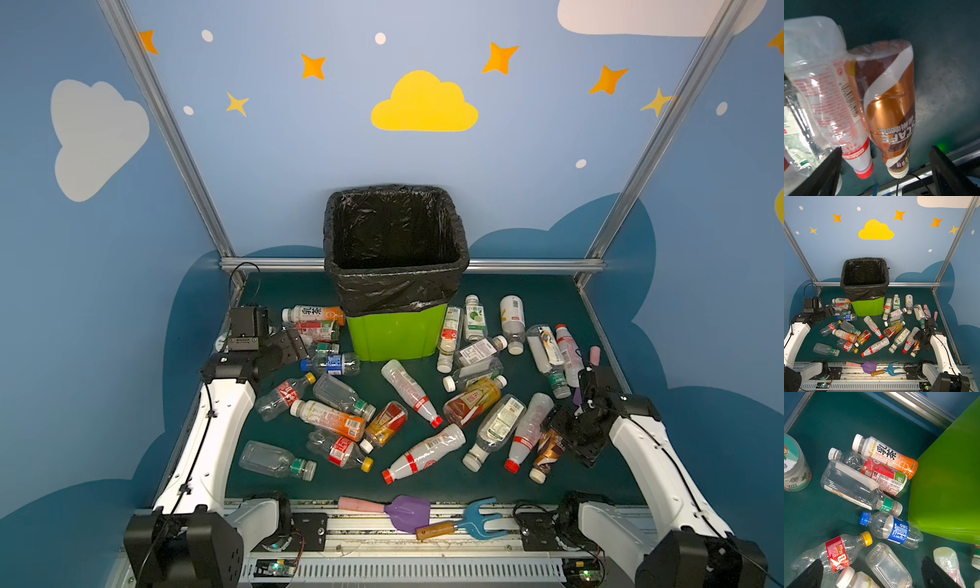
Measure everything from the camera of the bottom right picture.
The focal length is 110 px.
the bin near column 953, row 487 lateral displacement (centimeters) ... right: 15.5
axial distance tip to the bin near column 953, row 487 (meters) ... 0.125
